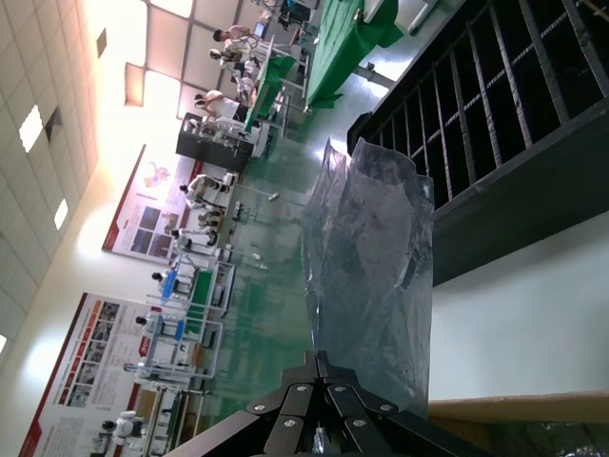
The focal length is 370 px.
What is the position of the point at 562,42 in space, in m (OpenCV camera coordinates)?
(0.283, -0.200, 0.401)

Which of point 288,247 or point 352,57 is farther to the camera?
point 288,247

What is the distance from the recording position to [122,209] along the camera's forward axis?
7.966 meters

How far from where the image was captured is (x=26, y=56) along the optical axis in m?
4.837

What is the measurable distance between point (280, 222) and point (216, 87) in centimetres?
513.0

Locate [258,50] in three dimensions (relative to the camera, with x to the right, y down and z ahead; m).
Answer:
(-0.677, -2.726, 5.766)

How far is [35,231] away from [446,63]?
24.014 ft

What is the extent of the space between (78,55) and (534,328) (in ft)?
25.019

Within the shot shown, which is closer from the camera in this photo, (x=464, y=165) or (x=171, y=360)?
(x=464, y=165)

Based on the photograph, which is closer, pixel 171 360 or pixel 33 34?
pixel 33 34

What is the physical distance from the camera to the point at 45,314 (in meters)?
6.792

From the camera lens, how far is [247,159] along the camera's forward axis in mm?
8320

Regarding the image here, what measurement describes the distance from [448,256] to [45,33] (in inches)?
256.94

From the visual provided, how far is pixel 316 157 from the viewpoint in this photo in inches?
169.46

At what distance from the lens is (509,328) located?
1.606 feet

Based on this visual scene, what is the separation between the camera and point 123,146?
8414mm

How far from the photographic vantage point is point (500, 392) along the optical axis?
1.542ft
